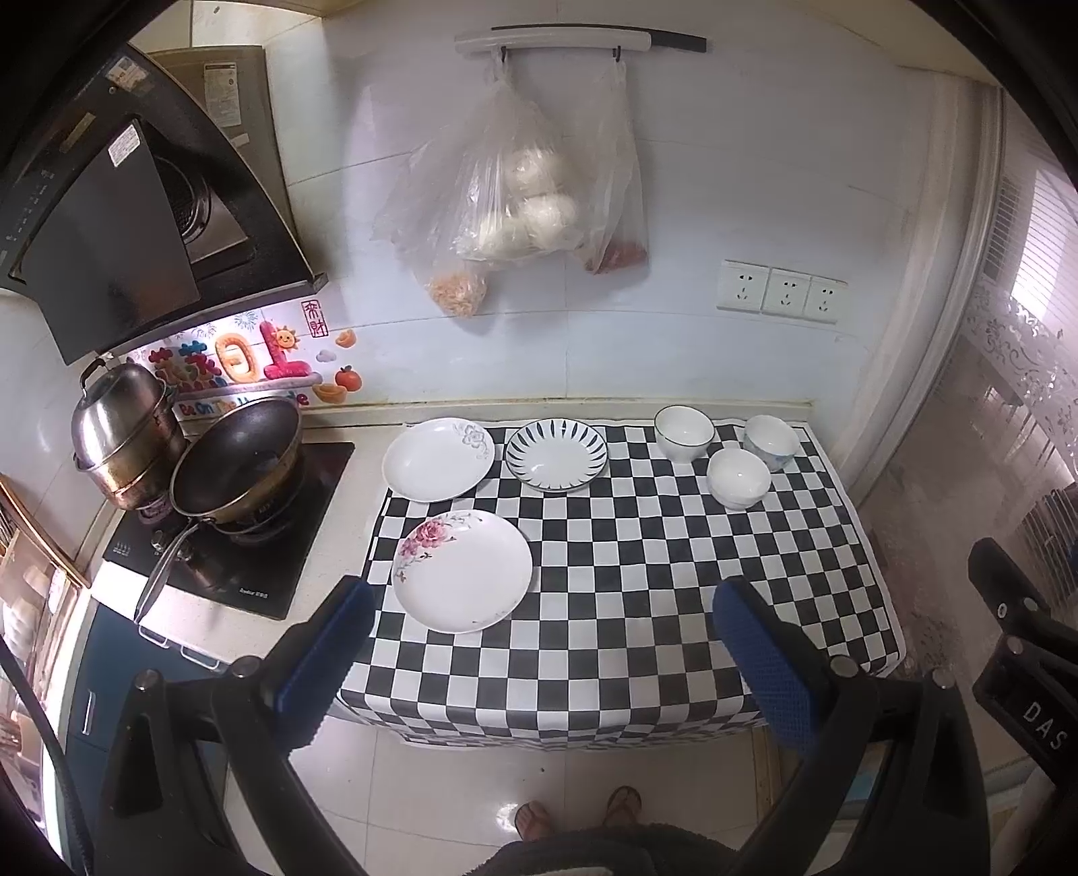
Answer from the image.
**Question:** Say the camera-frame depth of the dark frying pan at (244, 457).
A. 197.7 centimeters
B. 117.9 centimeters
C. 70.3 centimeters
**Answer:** C.

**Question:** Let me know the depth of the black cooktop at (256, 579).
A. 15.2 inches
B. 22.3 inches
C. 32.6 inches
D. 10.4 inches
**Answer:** B.

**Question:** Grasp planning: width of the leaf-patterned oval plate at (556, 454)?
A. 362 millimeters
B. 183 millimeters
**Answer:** B.

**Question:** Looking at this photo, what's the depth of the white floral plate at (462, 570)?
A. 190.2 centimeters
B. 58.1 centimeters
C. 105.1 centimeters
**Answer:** B.

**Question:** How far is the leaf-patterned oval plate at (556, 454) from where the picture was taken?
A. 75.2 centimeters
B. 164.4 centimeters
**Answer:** A.

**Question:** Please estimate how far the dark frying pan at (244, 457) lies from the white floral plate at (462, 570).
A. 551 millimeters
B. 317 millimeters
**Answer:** A.

